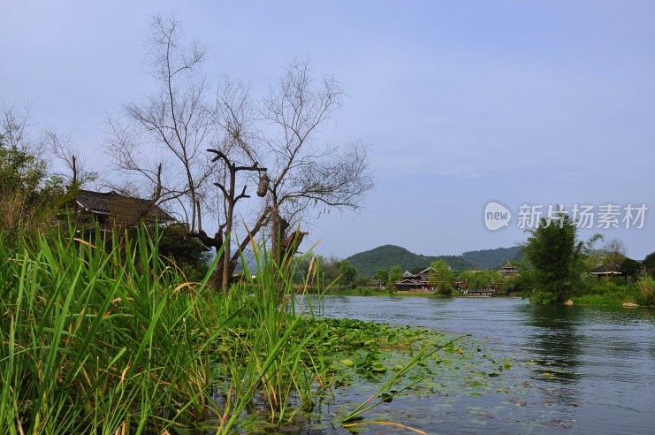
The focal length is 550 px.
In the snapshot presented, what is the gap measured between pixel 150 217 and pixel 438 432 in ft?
60.3

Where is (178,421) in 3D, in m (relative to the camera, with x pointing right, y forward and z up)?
(-0.87, 3.25, -1.19)

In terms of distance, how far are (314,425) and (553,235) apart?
38.5 m

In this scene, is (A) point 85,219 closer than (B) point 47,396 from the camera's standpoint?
No

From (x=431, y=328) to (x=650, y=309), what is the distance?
1946 cm

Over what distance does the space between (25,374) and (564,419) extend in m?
3.42

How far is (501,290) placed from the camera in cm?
7329

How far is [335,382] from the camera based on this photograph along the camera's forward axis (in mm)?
4722

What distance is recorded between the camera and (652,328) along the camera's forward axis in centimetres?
1419

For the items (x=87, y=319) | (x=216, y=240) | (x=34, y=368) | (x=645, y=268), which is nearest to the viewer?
(x=34, y=368)

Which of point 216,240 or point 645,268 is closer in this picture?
point 216,240

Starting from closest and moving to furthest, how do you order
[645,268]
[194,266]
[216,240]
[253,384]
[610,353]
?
[253,384] → [610,353] → [216,240] → [194,266] → [645,268]

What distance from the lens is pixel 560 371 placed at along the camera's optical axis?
6311 mm

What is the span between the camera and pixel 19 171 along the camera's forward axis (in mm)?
16801

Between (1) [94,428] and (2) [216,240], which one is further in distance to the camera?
(2) [216,240]

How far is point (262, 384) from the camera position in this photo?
396cm

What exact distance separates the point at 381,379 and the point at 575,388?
1860 mm

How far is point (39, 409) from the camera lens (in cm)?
205

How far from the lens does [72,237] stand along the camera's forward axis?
268cm

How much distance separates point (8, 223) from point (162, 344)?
9076mm

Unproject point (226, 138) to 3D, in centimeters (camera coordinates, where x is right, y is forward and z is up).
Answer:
(-341, 1874, 267)

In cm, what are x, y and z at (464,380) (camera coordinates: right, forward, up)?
(129, 524, -154)

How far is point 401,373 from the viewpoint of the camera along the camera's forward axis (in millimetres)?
2885
